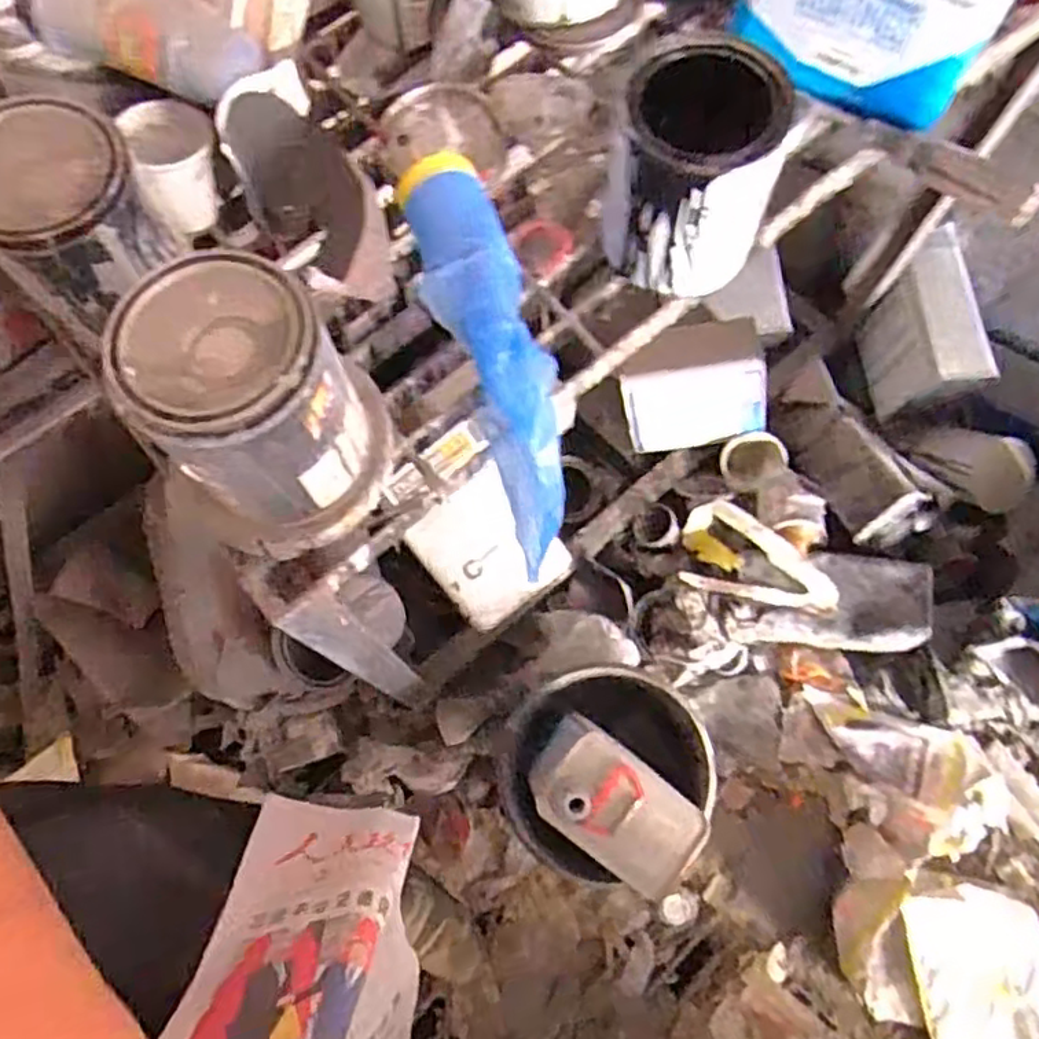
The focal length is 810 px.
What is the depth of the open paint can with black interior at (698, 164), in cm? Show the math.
Endpoints: (722, 31), (670, 297)
Real span ~ 17.9 cm
Span in pixels = sqrt((722 - 670)**2 + (297 - 31)**2) = 271 px
Depth = focal length * real span / span in pixels = 810 * 17.9 / 271 = 53.5 cm
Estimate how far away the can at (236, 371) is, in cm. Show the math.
Endpoints: (163, 265), (313, 516)
Real span ~ 16.3 cm
Span in pixels = sqrt((313 - 163)**2 + (516 - 265)**2) = 292 px
Depth = focal length * real span / span in pixels = 810 * 16.3 / 292 = 45.2 cm
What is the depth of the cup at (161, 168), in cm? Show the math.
Endpoints: (152, 100), (202, 235)
Real span ~ 10.1 cm
Span in pixels = sqrt((202 - 152)**2 + (235 - 100)**2) = 144 px
Depth = focal length * real span / span in pixels = 810 * 10.1 / 144 = 56.8 cm
